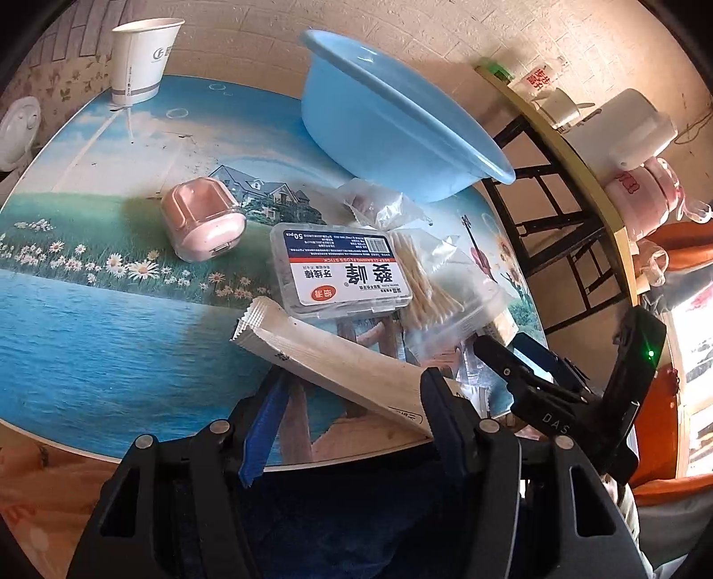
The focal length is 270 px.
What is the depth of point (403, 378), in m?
0.136
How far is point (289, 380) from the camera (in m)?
0.111
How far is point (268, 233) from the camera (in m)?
0.159
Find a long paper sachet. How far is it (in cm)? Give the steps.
Location: (338, 356)
Endpoints: (329, 391), (353, 342)
Apparent span = sqrt((353 - 329)**2 + (391 - 342)**2) = 55 px
True span ~ 2.5 cm
Distance from the camera = focal length * true span / apparent span = 270 * 2.5 / 55 = 12.3 cm
